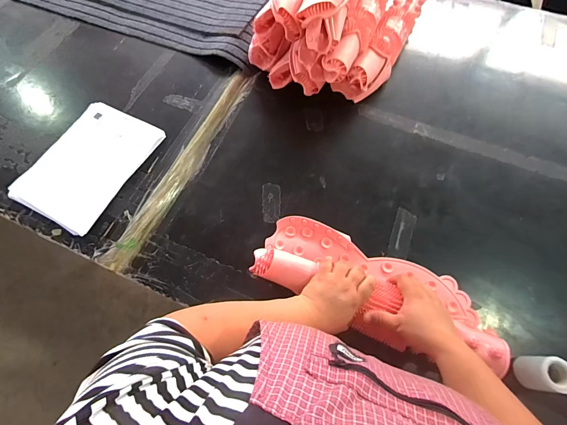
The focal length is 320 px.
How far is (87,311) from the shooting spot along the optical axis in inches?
56.06

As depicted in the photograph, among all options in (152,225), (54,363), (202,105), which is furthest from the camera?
(54,363)

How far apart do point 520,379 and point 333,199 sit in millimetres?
451

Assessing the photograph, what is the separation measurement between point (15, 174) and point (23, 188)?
50 mm

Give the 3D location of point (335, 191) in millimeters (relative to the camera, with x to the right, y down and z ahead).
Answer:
(117, -51, 737)

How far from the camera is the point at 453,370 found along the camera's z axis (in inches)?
18.31

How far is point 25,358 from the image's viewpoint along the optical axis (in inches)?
52.38

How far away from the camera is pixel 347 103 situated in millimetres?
850

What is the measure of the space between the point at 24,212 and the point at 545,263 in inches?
42.90

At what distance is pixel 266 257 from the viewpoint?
56.1 centimetres

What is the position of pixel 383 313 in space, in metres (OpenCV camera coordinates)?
(0.158, 0.162, 0.529)

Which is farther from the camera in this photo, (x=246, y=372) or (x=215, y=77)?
(x=215, y=77)

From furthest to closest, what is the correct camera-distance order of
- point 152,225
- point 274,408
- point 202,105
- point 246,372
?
1. point 202,105
2. point 152,225
3. point 246,372
4. point 274,408

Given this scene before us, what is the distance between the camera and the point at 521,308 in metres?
0.646

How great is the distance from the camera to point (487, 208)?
2.346 feet

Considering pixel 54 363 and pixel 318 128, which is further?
pixel 54 363

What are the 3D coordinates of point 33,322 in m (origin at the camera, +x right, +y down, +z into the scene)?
(-1.140, 0.502, 1.375)

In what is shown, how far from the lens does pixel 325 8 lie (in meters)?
0.643

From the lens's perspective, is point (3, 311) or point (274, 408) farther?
point (3, 311)

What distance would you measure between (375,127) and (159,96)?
0.568 metres

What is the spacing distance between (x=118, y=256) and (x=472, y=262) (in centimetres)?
72.4

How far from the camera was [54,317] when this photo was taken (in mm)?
1390

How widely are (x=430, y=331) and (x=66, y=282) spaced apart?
1568 mm
